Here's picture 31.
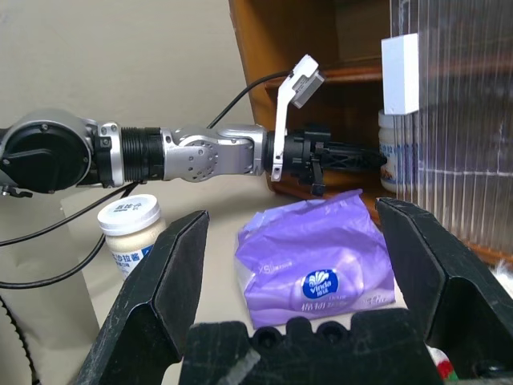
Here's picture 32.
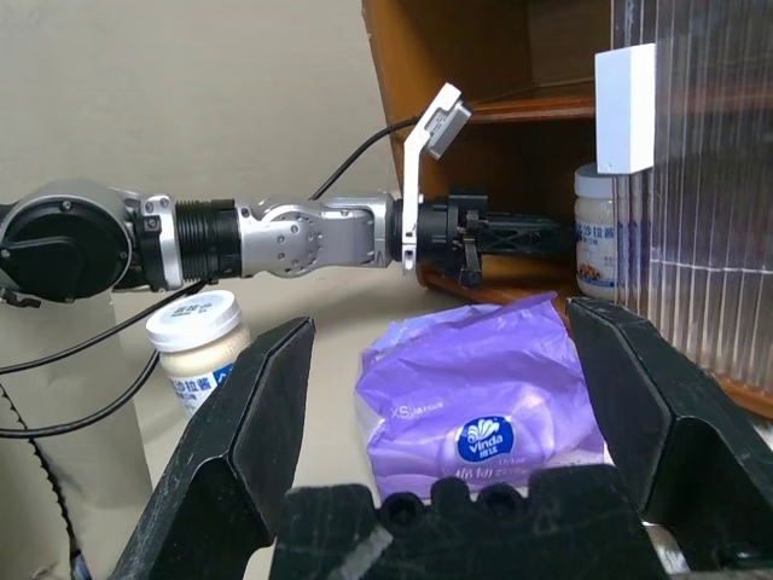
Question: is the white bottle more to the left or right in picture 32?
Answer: left

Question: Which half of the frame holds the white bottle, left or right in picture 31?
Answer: left

